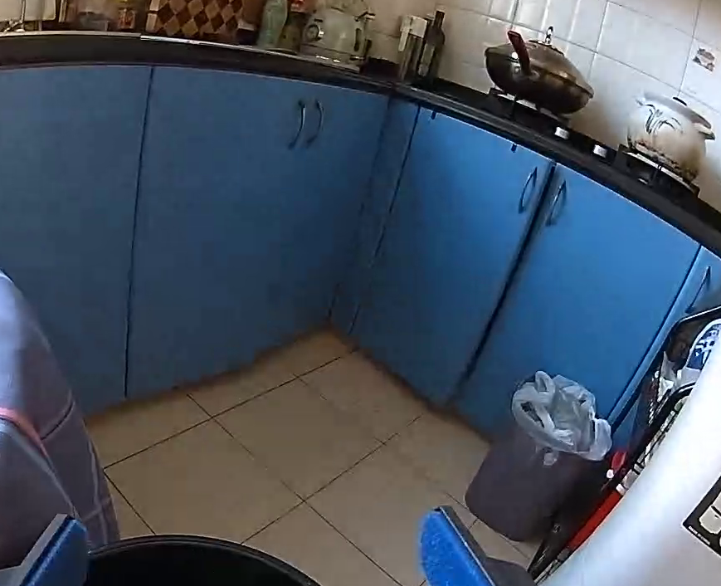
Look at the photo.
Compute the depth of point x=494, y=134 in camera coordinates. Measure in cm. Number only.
114.0
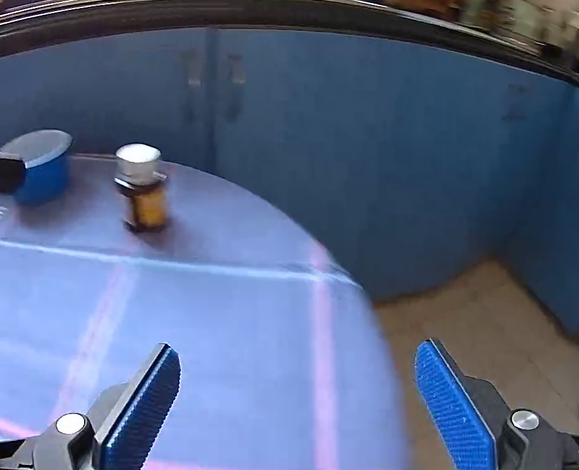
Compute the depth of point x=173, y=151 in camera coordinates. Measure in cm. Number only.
54.3
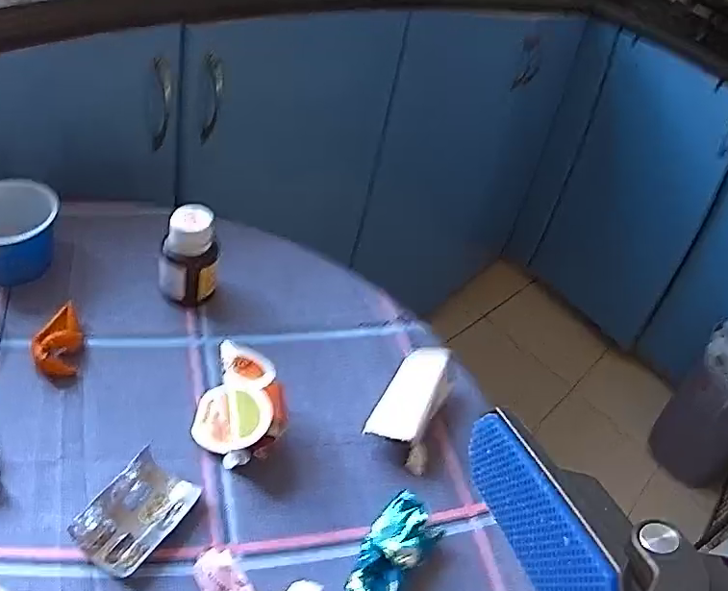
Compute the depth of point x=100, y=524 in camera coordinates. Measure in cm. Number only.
28.0
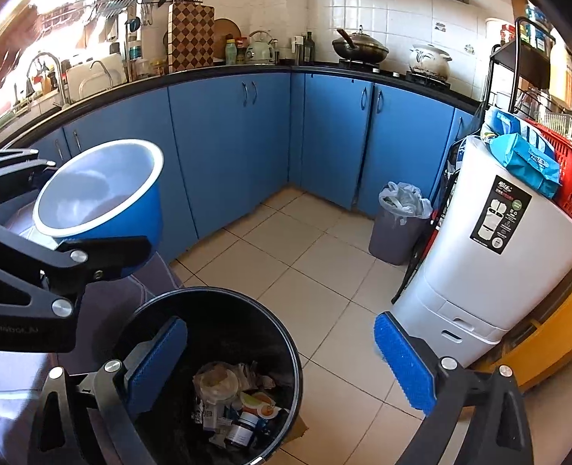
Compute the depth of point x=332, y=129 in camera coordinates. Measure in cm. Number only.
110.4
